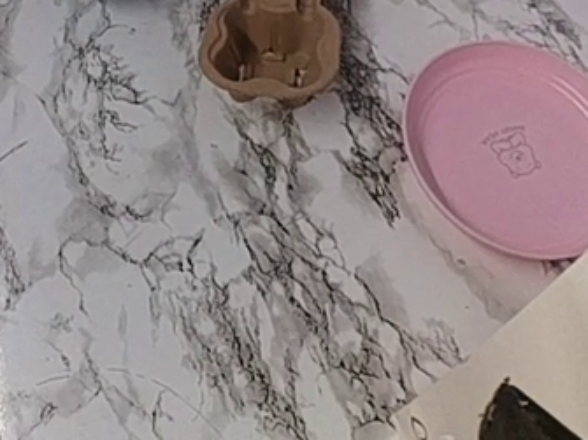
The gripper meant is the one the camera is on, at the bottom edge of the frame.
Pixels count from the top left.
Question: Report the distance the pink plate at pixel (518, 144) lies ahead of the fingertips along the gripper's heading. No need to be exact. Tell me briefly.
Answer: 330mm.

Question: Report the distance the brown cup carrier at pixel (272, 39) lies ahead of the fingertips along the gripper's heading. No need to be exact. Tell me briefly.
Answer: 420mm.

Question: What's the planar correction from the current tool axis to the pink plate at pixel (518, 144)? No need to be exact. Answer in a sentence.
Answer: Shift 225mm to the right and 115mm down.

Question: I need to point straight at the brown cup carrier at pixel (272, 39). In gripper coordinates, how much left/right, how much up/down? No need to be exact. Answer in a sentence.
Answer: Go 34mm to the right and 62mm down.

